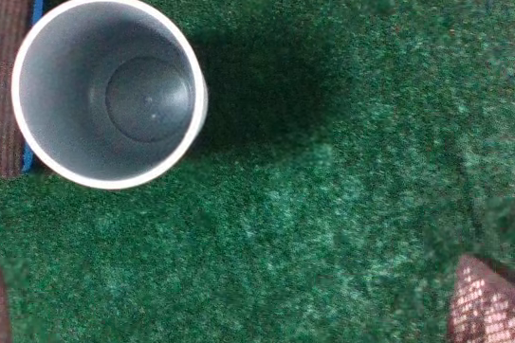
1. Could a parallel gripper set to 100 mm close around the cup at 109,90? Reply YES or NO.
YES
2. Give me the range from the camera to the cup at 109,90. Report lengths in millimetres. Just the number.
318
